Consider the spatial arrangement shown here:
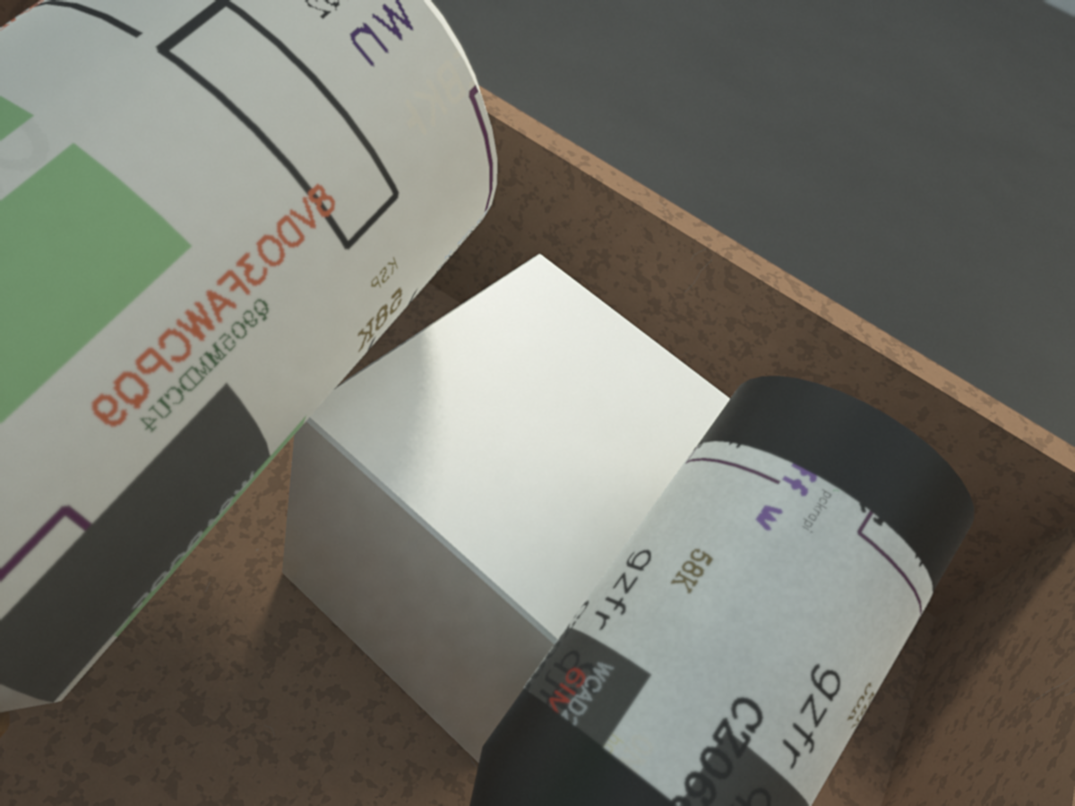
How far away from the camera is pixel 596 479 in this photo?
178 millimetres

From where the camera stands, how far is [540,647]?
0.157 meters

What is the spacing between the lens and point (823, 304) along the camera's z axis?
232 mm

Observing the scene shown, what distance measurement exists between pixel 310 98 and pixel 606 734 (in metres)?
0.102

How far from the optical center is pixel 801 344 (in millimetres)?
236

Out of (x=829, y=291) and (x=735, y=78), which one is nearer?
(x=829, y=291)

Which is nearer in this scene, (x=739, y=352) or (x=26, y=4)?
(x=739, y=352)

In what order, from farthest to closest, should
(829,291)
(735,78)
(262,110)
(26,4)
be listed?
(735,78) → (829,291) → (26,4) → (262,110)

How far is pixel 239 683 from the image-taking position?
0.661 feet

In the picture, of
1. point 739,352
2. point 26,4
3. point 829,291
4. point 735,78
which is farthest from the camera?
point 735,78

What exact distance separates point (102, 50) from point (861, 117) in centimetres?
44.1

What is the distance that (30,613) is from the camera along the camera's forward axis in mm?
110

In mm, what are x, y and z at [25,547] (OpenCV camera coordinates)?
(-64, 18, 108)

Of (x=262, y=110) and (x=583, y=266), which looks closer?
(x=262, y=110)

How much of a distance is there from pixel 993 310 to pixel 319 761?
1.130 ft

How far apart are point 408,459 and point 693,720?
7.6 cm

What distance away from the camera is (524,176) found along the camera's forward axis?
25.2 centimetres

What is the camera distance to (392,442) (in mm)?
170

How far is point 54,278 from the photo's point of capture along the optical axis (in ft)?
0.356

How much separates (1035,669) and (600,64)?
34.2cm

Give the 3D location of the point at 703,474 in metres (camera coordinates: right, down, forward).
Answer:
(0.027, 0.012, 0.141)

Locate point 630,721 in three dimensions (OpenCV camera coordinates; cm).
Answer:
(1.3, 4.4, 12.0)
